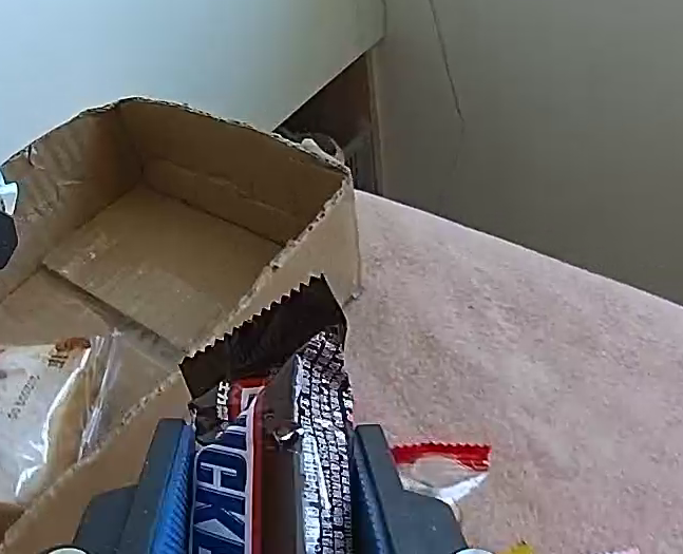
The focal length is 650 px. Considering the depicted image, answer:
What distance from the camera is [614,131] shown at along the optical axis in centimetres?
64.4

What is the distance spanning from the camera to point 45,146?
31.5 centimetres

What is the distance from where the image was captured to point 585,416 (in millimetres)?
244

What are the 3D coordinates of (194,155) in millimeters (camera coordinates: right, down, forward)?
(-75, -63, 326)

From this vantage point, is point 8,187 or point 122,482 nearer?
point 8,187

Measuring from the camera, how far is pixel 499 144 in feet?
2.43

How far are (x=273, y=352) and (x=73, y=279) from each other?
9.15 inches

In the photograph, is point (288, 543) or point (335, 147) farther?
point (335, 147)

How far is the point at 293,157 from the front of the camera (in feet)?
0.91

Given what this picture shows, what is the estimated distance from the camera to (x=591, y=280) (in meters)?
0.29

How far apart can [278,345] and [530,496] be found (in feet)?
0.49

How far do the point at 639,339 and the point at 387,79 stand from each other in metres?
0.58

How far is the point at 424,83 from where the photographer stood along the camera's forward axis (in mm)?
751

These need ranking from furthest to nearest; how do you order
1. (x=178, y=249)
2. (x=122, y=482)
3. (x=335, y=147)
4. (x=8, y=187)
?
(x=335, y=147) > (x=178, y=249) > (x=122, y=482) > (x=8, y=187)

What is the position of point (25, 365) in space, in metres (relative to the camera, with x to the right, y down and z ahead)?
(-0.119, 0.034, 0.226)

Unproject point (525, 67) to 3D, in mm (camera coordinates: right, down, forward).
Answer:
(202, -224, 659)

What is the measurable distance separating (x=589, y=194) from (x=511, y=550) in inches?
23.07

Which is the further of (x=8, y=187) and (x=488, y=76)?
(x=488, y=76)

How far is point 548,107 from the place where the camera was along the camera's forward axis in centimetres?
67.3

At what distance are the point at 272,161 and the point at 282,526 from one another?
218 mm

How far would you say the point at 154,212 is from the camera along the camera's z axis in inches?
13.70

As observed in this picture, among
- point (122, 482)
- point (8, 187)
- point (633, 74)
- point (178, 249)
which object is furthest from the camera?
point (633, 74)

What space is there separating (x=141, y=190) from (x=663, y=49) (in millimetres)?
507
